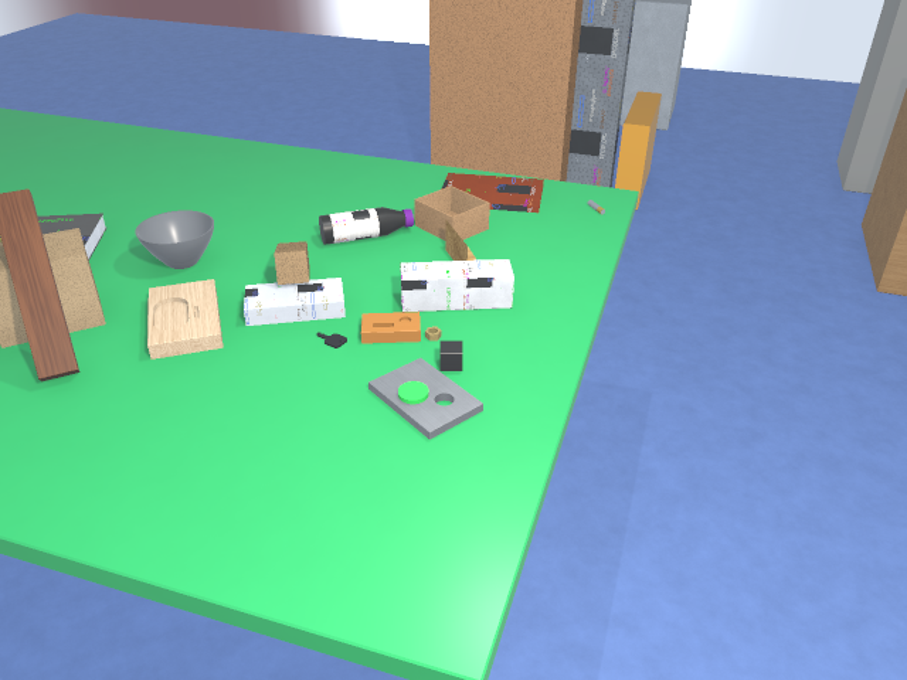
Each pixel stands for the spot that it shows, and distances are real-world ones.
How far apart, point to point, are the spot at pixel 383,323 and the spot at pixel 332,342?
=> Approx. 2.9 inches.
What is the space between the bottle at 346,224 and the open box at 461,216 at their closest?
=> Approx. 0.4 inches.
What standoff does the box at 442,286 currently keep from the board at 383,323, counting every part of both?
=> Approx. 1.1 inches.
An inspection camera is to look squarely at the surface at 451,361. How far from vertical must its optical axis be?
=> Approx. 90 deg.
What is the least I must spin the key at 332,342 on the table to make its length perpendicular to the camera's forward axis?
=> Approx. 33 deg.
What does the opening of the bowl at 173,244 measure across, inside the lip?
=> Approx. 4.4 inches.
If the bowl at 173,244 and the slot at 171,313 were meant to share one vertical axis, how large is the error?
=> Approx. 7.5 inches.
